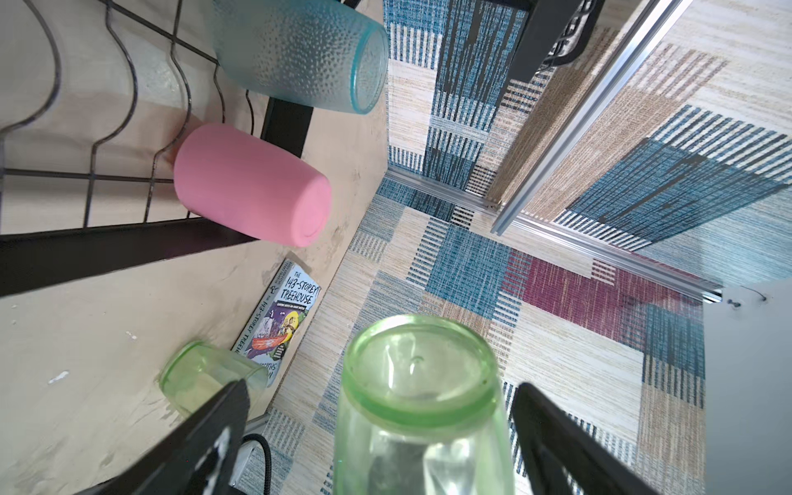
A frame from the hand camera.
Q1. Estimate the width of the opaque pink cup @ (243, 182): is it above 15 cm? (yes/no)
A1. No.

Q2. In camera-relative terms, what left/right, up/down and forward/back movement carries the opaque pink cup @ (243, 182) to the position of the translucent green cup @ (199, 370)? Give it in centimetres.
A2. 9.9 cm left; 17.2 cm down; 10.1 cm forward.

